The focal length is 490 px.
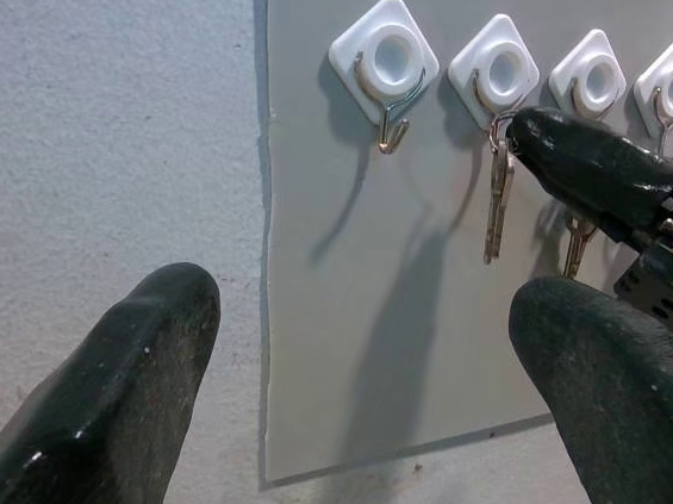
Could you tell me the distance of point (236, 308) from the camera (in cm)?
21.7

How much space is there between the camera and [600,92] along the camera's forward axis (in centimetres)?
25.2

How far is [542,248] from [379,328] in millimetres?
105

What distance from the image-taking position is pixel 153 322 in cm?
7.2

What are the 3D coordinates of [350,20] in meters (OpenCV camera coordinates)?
(0.006, -0.097, 0.204)

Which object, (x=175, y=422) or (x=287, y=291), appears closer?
(x=175, y=422)

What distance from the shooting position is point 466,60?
22.2 cm

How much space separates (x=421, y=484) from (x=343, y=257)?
0.503 feet

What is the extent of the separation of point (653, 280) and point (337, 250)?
124mm

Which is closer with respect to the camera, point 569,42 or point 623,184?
point 623,184

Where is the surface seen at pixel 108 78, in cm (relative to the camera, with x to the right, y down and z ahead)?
(-8.4, -6.4, 17.8)

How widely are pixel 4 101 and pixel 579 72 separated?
0.828 ft

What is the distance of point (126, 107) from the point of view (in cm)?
18.3

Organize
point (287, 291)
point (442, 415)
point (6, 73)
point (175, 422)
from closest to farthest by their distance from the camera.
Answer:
1. point (175, 422)
2. point (6, 73)
3. point (287, 291)
4. point (442, 415)

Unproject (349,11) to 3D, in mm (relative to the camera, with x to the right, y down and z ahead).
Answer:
(6, -101, 203)

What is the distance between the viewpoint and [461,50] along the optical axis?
0.738 feet

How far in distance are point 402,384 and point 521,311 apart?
0.563 feet

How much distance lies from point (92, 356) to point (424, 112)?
0.637 ft

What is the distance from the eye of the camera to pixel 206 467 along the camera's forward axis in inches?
9.06

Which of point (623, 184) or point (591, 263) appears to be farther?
point (591, 263)

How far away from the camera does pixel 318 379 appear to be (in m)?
0.240

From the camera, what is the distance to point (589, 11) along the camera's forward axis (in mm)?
245

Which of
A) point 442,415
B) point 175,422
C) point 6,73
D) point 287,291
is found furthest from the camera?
point 442,415
